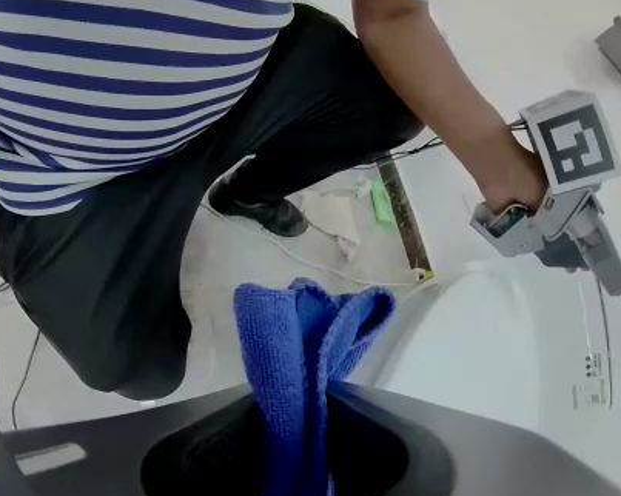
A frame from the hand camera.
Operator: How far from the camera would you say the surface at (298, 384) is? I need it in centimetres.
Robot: 7.9
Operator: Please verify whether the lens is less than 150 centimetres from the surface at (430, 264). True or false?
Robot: True
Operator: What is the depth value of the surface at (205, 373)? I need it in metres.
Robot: 0.430
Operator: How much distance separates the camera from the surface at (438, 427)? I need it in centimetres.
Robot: 5.4
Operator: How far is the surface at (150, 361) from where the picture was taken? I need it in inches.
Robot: 9.7
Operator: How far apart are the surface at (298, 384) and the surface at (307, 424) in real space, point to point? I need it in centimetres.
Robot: 1.9
